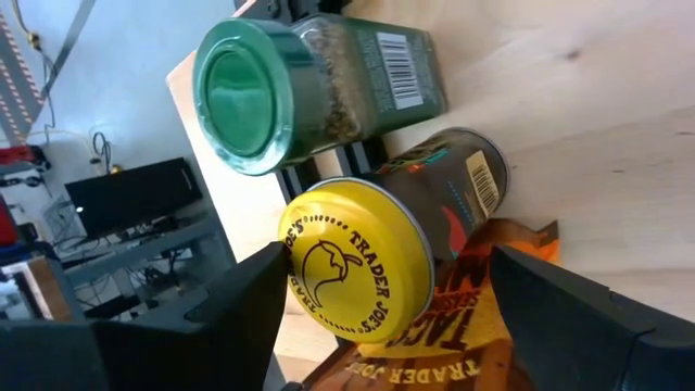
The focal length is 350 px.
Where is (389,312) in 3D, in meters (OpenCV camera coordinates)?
(0.010, 0.028, 0.089)

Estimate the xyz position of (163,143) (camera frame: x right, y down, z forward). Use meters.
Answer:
(-1.035, -0.305, 1.932)

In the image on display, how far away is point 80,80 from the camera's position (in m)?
2.293

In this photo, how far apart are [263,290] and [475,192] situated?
9.0 cm

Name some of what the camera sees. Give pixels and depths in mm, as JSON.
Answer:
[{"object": "red-orange packet", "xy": [467, 315], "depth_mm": 121}, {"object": "green-lidded jar", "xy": [293, 92], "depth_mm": 90}, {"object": "yellow lid", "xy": [358, 261], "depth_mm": 89}]

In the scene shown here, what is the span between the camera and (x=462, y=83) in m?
0.163

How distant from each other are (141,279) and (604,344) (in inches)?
93.99

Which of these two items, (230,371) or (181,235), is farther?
(181,235)

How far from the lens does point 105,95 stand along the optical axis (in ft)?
7.062

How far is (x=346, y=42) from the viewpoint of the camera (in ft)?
0.371

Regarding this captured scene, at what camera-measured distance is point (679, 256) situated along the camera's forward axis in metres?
0.139

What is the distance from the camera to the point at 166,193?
1713 millimetres

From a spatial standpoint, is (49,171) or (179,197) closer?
(179,197)

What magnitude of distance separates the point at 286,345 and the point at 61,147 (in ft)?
11.266

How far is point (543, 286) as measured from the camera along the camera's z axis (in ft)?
0.260

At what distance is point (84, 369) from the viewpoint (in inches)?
1.42

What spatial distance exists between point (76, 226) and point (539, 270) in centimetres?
189.7

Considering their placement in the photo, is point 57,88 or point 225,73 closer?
point 225,73
